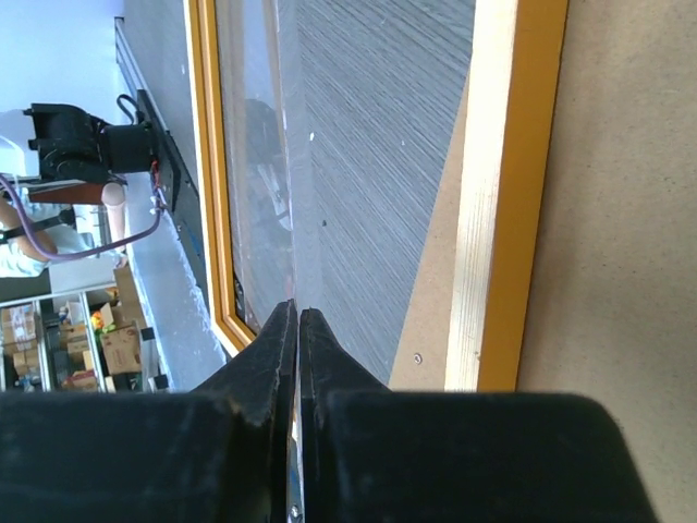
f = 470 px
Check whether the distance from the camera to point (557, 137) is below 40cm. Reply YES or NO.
YES
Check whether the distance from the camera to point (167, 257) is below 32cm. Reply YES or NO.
NO
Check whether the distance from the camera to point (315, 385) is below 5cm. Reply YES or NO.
NO
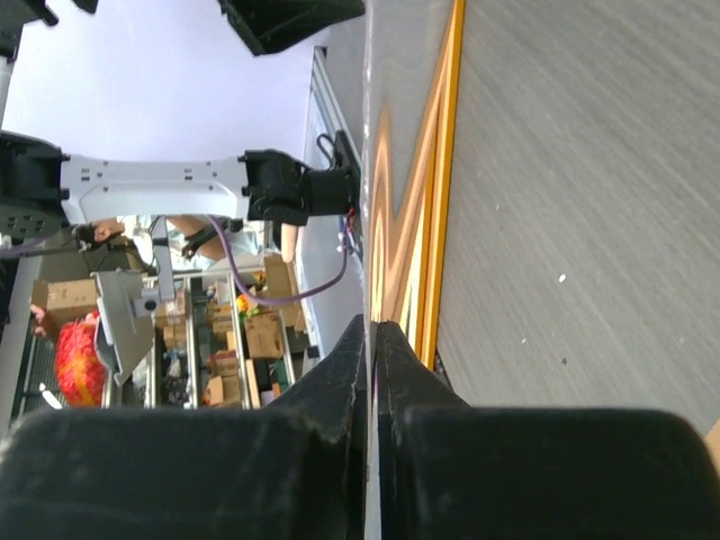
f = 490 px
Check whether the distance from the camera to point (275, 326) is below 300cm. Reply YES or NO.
NO
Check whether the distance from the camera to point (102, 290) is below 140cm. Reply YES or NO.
YES
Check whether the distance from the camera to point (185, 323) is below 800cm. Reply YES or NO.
YES
